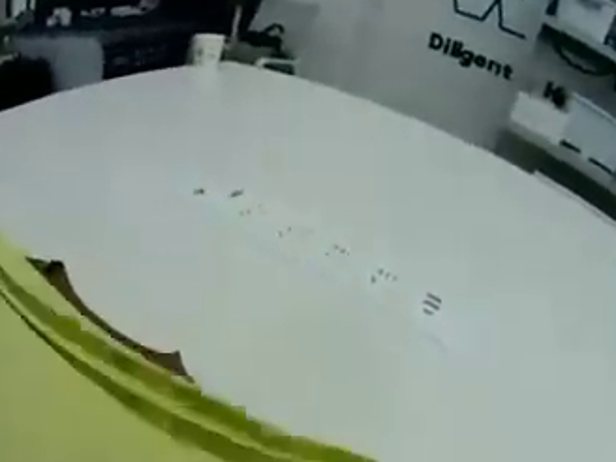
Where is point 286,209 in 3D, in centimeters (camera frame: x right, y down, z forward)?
(-2.0, -2.0, 36.7)

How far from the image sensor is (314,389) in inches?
8.22

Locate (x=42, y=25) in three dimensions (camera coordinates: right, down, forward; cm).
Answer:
(-166.2, -146.0, 193.2)

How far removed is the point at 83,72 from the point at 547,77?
254.4 cm

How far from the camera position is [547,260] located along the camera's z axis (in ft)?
1.382

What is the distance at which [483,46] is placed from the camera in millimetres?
2003

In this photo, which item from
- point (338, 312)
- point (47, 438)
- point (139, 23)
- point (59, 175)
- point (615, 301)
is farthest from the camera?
point (139, 23)

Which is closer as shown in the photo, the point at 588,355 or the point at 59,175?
the point at 588,355

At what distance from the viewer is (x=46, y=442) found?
0.138m

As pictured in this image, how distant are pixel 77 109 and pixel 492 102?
221.3cm

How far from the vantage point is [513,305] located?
324 mm

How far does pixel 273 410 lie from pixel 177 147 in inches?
13.72

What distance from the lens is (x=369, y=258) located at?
32.9 centimetres

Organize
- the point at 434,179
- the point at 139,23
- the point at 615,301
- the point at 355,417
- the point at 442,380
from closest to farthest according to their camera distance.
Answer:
1. the point at 355,417
2. the point at 442,380
3. the point at 615,301
4. the point at 434,179
5. the point at 139,23

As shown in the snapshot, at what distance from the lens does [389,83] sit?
2.374m

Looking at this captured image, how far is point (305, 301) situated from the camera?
0.269 m

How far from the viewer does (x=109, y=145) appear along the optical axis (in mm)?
427

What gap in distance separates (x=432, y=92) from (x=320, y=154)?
2.065 metres

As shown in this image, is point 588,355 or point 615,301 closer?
point 588,355

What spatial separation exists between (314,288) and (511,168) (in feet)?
2.048

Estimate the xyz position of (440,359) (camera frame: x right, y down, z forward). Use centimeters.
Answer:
(9.1, 8.4, 24.8)

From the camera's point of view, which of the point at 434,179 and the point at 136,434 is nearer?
the point at 136,434

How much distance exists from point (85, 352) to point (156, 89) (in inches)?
23.61
